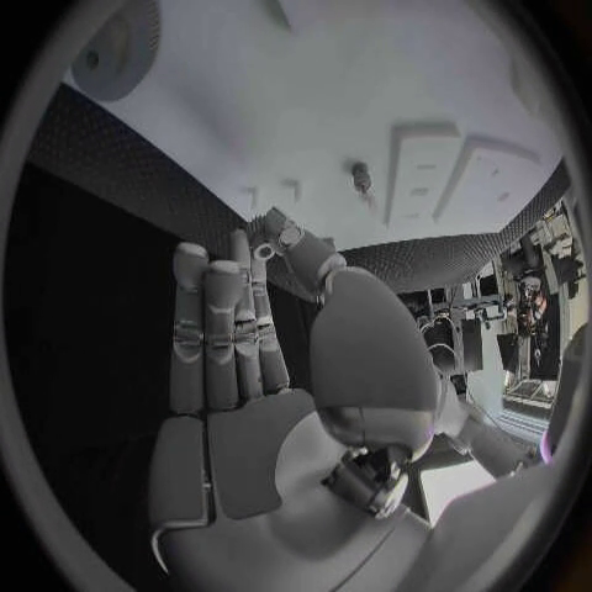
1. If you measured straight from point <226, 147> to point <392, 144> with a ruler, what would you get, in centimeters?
12.4cm
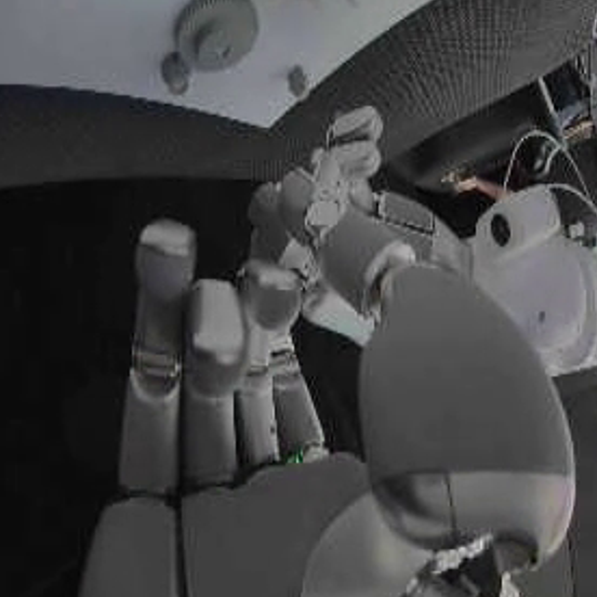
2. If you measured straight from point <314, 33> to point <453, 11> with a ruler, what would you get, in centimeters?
16.3cm
